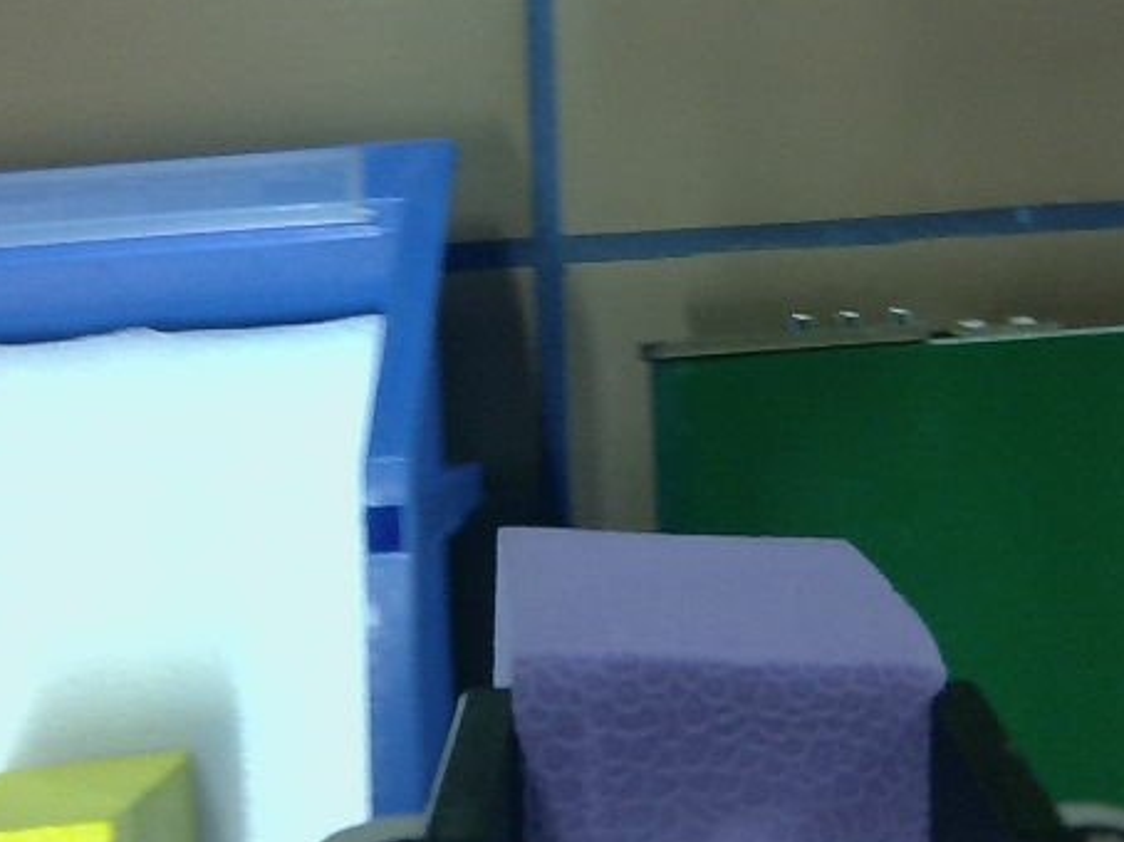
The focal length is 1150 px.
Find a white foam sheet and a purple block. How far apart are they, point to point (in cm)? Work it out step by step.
White foam sheet: at (122, 541), depth ≈ 35.4 cm
Purple block: at (724, 697), depth ≈ 14.0 cm
Difference in the image plane ≈ 17.0 cm
Depth difference = 35.4 - 14.0 = 21.4 cm
Distance = √(difference in the image plane² + depth difference²) = √(17.0² + 21.4²) = 27.3 cm
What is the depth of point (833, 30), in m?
0.399
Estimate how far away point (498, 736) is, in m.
0.136
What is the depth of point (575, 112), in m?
0.397
